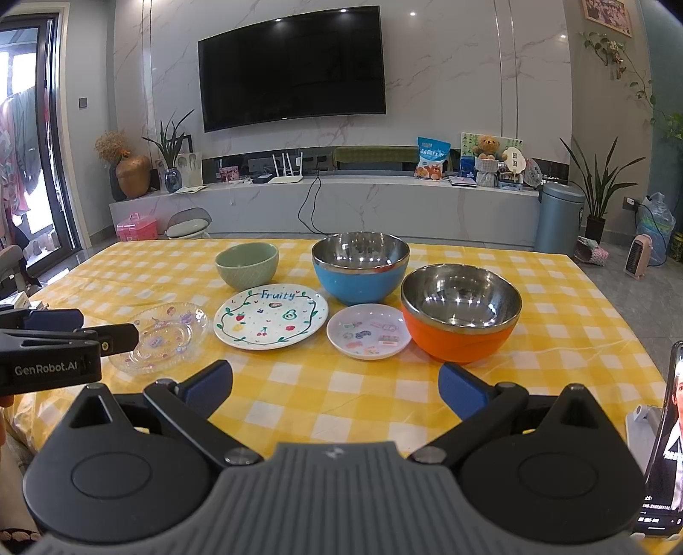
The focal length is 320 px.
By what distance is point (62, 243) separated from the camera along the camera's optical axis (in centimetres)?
193.0

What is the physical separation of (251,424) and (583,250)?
1797 mm

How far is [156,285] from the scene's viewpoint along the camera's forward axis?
502mm

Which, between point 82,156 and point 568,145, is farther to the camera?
point 82,156

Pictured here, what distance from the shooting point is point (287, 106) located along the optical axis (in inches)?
65.42

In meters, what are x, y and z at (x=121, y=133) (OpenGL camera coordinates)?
(-1.815, 1.303, -2.013)

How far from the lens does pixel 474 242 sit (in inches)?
64.54

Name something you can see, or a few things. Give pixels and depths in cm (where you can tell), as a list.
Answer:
- clear glass plate (160, 337)
- orange steel-lined bowl (460, 312): 32.9 cm
- blue steel-lined bowl (361, 267)
- green ceramic bowl (246, 264)
- stand (642, 434)
- small white saucer (368, 331): 36.5 cm

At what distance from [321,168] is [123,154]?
1644mm

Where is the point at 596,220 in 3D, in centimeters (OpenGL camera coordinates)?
(151.8, 39.5, -137.2)

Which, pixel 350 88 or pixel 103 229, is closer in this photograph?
pixel 350 88

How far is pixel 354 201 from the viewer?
1.70m

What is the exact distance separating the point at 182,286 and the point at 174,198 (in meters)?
1.77

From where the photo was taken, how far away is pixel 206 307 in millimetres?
434

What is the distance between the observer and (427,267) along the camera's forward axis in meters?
0.35

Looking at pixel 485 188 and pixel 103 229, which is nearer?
pixel 485 188

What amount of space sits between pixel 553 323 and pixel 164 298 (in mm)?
576

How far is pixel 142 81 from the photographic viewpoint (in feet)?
5.79
